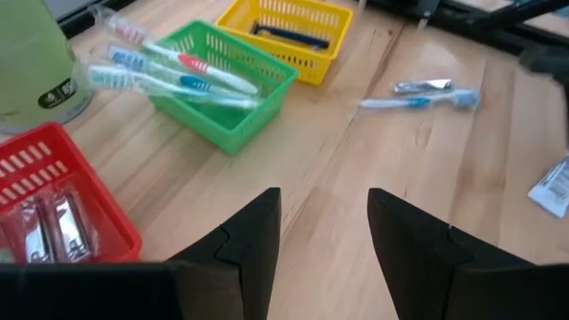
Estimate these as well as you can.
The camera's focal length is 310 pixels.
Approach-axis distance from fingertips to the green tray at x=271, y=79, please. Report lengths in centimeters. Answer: Roughly 26.9 centimeters.
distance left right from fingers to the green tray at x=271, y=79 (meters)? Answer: 0.043 meters left.
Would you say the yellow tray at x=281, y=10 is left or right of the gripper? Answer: From what I can see, left.
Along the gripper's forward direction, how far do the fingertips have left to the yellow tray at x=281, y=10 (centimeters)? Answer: That'd be 39.1 centimeters.
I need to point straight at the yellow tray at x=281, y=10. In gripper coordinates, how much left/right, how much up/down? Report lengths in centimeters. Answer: Move the gripper 3.5 centimeters left and 9.3 centimeters up.
